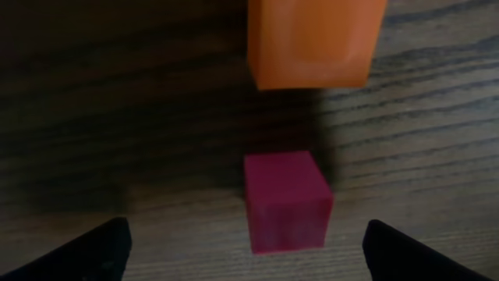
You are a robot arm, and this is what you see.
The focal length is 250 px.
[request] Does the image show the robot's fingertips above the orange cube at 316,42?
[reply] No.
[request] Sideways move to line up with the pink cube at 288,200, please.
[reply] That's 0.5 inches right.
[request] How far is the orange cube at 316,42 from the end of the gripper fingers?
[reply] Approximately 2.9 inches.
